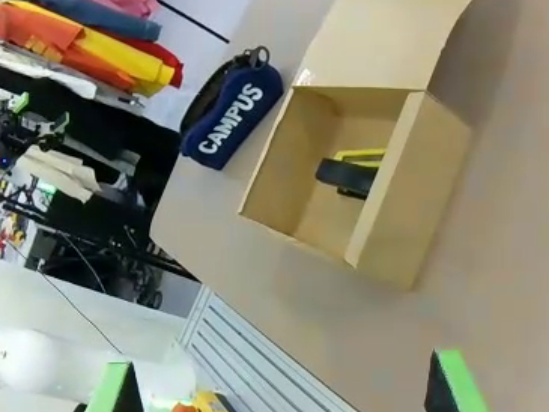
If this photo were rotated 180 degrees, which would then sit nearer the bottom edge, the stapler or the pouch?
the pouch
If you scanned the image starting at its left edge, which would you reach last, the pouch or the stapler?
the stapler
Picture this frame reflected across its vertical center line. On which side of the pouch, left or right, does the stapler land?
left
If the box near (396, 208) were pushed directly away from the centre of the photo, which way would it move in the image, right or left?
right
